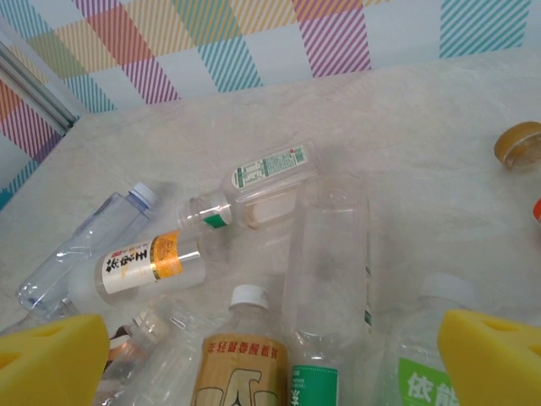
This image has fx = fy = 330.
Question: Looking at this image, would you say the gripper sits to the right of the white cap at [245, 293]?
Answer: Yes

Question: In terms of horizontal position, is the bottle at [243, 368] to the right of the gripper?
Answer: No

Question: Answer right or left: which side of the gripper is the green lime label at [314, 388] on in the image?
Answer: right

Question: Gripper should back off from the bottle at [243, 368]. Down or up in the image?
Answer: up

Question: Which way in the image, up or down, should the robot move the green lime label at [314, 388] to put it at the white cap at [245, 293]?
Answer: up

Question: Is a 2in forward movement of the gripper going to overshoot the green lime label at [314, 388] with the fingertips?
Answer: No

